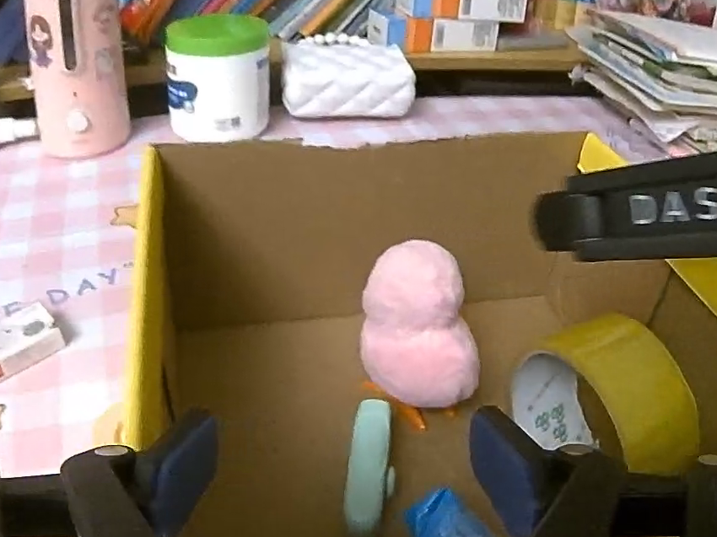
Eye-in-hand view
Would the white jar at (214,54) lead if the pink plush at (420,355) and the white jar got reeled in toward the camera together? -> no
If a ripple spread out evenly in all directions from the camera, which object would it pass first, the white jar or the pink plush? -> the pink plush
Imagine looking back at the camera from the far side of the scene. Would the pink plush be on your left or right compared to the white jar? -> left
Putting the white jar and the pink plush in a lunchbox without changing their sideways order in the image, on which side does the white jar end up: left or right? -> left
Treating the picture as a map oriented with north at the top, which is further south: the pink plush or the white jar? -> the pink plush
